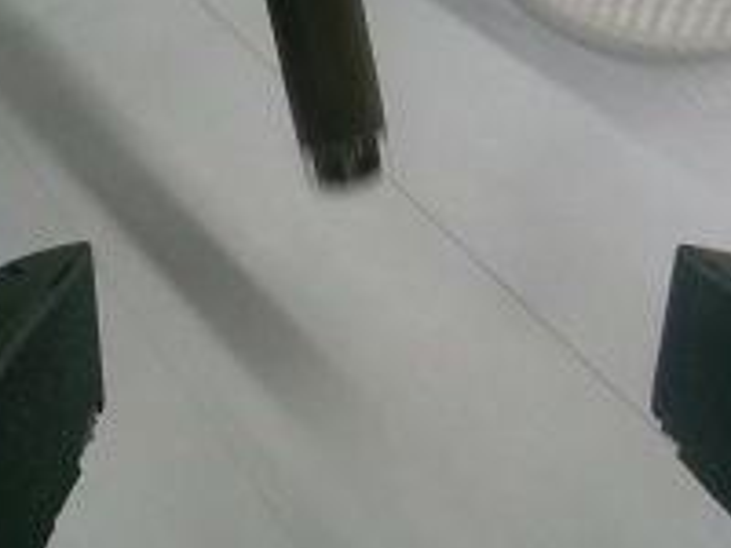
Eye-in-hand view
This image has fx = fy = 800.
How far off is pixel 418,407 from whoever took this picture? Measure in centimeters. 21.6 cm.
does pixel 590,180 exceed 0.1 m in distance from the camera Yep.
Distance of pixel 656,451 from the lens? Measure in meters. 0.210 m.
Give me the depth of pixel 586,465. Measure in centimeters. 20.8 cm.
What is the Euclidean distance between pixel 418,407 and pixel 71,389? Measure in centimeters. 13.8 cm.
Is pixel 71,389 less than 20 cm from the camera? Yep.
